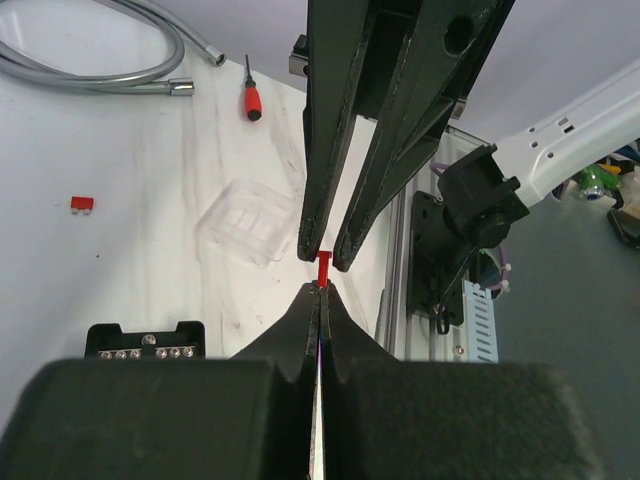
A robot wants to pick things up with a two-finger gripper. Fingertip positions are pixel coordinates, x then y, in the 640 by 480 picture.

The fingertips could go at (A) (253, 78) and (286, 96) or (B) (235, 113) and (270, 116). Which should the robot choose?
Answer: B

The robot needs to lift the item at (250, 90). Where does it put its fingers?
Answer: [[236, 97], [264, 101]]

